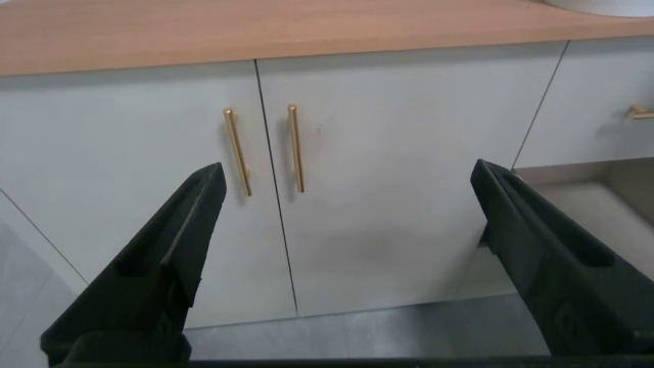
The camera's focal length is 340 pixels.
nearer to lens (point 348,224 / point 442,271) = point 348,224
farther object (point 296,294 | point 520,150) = point 296,294
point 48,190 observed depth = 17.9 inches
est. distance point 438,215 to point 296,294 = 14.2 inches
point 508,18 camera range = 16.5 inches
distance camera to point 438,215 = 24.6 inches
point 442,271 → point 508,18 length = 21.0 inches
